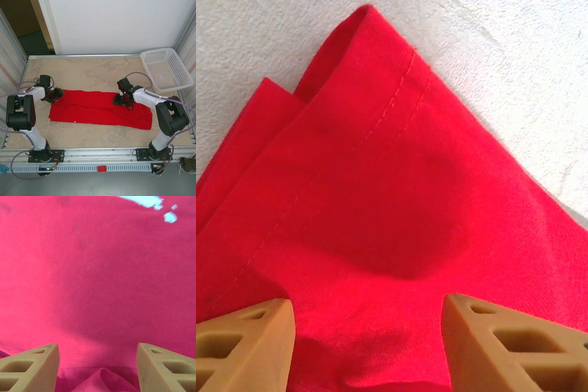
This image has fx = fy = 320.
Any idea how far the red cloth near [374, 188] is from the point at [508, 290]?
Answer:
Straight-line distance, the red cloth near [374, 188] to the point at [508, 290]: 8 cm.
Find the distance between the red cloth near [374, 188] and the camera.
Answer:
From where the picture was taken, the red cloth near [374, 188] is about 9 cm away.
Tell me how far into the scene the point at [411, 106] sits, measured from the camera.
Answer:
The camera is separated from the point at [411, 106] by 9 cm.
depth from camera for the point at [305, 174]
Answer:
In camera coordinates, the point at [305, 174] has a depth of 8 cm.
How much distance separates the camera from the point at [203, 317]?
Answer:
The point at [203, 317] sits 8 cm from the camera.
